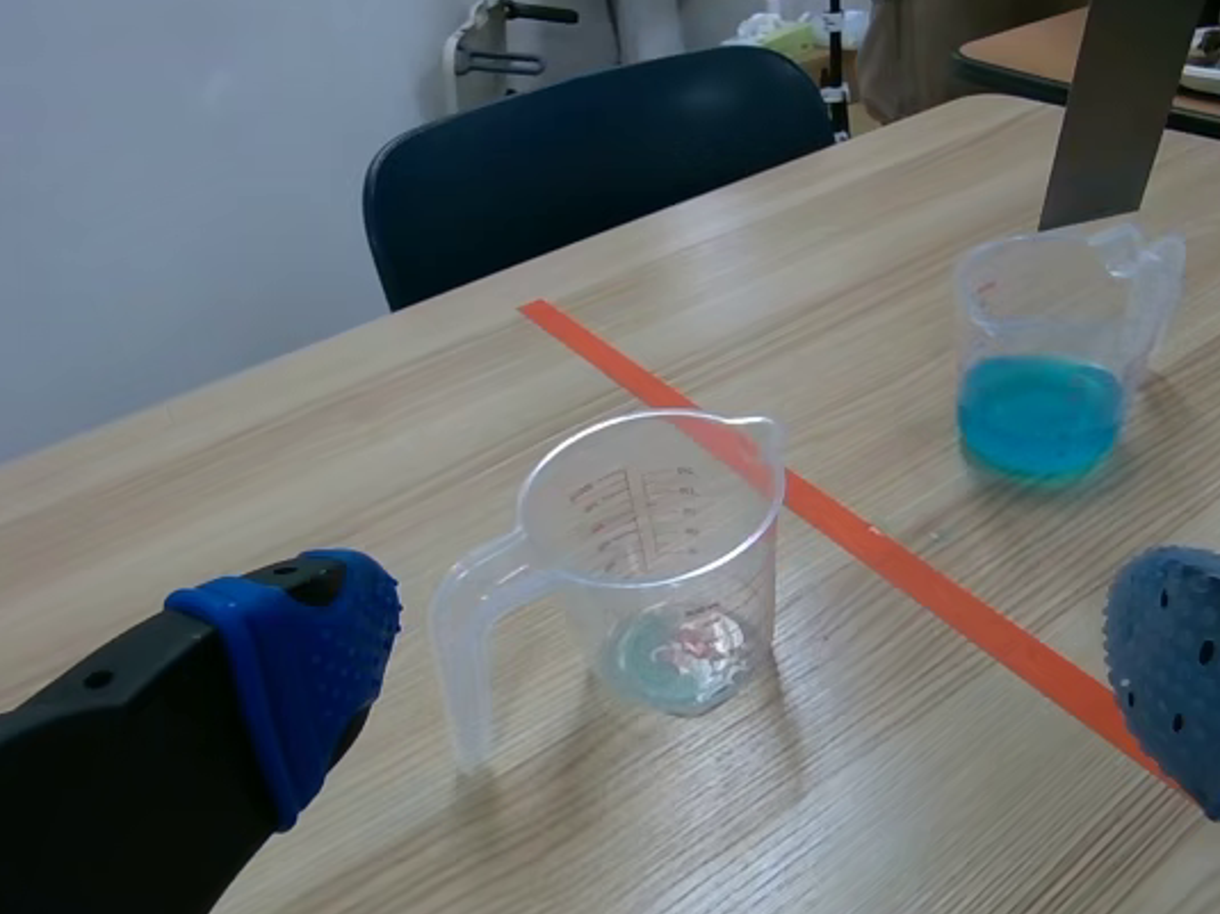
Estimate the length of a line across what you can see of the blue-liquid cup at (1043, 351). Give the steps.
True size ~ 8.0 cm
Opposite edges: (962, 353), (1151, 350)
Size in pixels = sqrt((1151 - 962)**2 + (353 - 350)**2) = 189 px
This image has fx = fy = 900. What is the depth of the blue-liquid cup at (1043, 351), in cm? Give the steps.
Distance = focal length * true size / size in pixels = 900 * 8.0 / 189 = 38.1 cm
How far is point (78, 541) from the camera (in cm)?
47.5
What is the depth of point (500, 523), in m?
0.448
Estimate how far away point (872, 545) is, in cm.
40.6
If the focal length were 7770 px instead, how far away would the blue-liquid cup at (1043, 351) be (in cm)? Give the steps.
Distance = focal length * true size / size in pixels = 7770 * 8.0 / 189 = 328.9 cm
